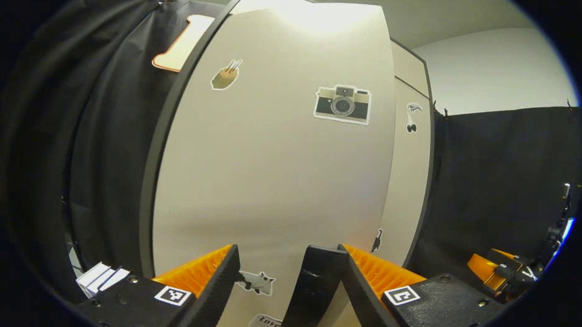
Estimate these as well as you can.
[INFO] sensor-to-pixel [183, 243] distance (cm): 17.9
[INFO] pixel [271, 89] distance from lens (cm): 18.9
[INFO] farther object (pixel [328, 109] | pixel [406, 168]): pixel [406, 168]
